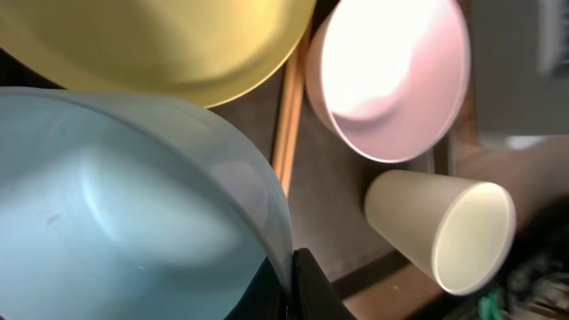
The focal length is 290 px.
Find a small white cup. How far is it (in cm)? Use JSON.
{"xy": [443, 217], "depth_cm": 17.2}
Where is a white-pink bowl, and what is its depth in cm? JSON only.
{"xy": [388, 61], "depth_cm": 23.4}
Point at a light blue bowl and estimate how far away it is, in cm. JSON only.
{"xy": [145, 218], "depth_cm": 14.2}
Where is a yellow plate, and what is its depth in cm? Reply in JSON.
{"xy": [196, 50], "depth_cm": 17.6}
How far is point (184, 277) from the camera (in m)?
0.153
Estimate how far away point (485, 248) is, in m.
0.210
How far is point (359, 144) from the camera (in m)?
0.210
